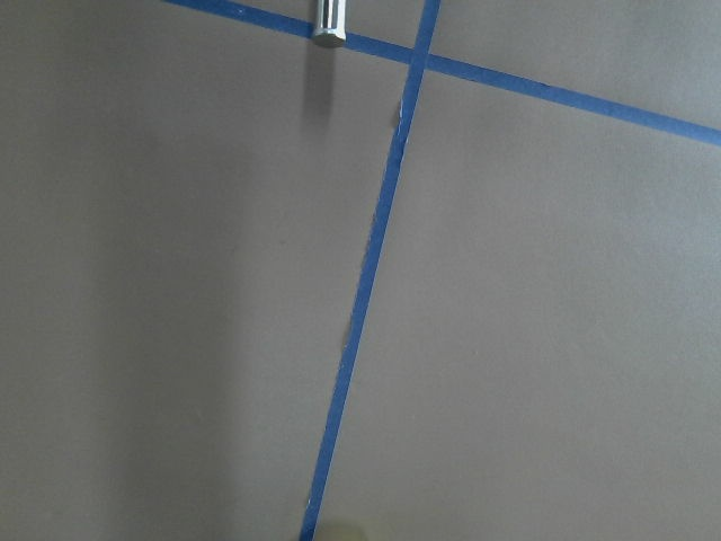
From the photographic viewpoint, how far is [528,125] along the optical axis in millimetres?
355

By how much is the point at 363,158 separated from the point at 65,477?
303 millimetres

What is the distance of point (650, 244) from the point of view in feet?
1.225

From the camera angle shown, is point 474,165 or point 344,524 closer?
point 474,165

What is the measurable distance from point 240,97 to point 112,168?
95 millimetres

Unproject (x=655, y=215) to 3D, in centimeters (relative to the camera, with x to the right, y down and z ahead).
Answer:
(20.9, -3.8, 37.1)

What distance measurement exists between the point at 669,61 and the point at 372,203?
227 mm

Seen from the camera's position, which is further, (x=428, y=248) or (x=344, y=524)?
(x=344, y=524)

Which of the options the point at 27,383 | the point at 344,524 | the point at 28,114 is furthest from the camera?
the point at 344,524

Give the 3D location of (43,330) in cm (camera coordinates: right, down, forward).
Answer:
(-21.3, 4.1, 34.8)

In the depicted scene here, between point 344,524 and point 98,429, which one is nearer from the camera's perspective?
point 98,429

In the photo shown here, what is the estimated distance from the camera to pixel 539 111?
1.161 feet

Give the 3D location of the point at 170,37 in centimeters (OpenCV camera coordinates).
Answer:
(-12.1, -14.6, 32.9)

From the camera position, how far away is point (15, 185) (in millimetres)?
334

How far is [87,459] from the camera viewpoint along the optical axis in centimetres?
36.2

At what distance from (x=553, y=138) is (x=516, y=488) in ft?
0.845

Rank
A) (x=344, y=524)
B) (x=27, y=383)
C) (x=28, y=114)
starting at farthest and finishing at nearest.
(x=344, y=524), (x=27, y=383), (x=28, y=114)

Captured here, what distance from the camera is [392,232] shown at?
0.358 meters

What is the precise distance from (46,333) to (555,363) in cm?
35.5

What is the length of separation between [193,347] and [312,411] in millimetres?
95

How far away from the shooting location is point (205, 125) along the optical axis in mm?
338

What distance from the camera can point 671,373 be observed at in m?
0.389

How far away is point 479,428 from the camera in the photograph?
15.06 inches
